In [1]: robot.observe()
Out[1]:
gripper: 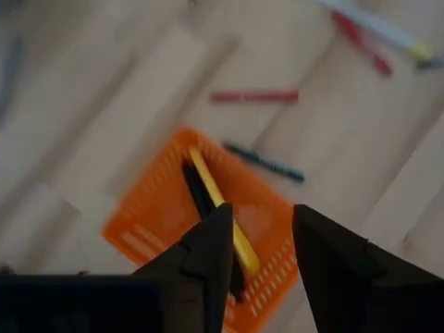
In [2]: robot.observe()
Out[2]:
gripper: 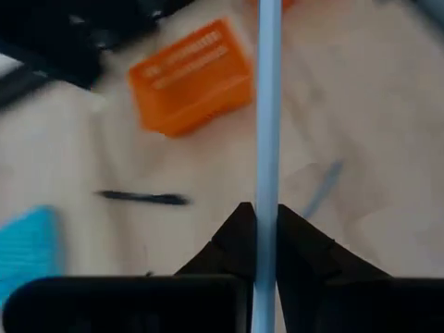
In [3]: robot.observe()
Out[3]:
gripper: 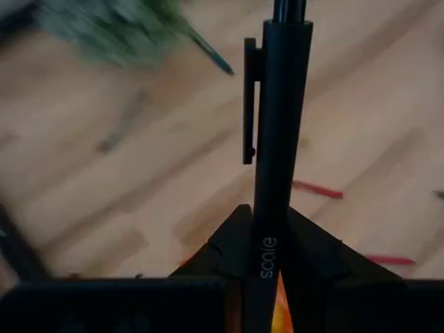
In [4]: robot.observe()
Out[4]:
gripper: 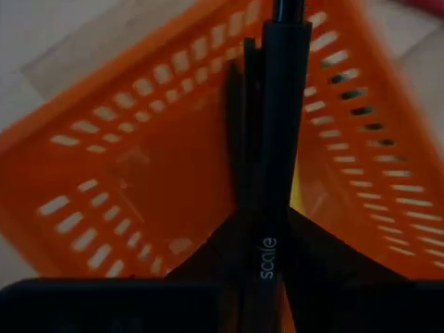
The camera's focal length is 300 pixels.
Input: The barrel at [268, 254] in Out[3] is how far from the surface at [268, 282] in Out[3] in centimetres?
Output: Approximately 0.9 centimeters.
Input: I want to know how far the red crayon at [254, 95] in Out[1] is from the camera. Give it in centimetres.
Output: The depth is 29.8 centimeters.
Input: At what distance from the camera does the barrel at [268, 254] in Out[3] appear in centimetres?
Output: It's roughly 8.7 centimeters from the lens.
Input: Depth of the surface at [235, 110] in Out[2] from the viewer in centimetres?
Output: About 40.8 centimeters from the camera.
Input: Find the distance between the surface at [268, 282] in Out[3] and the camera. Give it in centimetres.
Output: The camera is 8.8 centimeters from the surface at [268, 282] in Out[3].
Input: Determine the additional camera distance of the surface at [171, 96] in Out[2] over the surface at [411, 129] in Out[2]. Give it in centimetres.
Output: Looks like 13.2 centimeters.
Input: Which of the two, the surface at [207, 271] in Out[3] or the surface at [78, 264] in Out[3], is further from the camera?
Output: I'd go with the surface at [78, 264] in Out[3].
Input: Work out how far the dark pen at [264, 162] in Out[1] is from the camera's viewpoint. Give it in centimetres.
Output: It's about 29.5 centimeters away.
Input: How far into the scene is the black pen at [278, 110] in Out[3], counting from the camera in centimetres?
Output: Maybe 7.2 centimeters.
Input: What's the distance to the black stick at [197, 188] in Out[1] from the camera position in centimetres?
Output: The depth is 28.6 centimeters.
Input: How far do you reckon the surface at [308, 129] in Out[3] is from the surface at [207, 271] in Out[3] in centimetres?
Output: Around 34.5 centimeters, point to point.
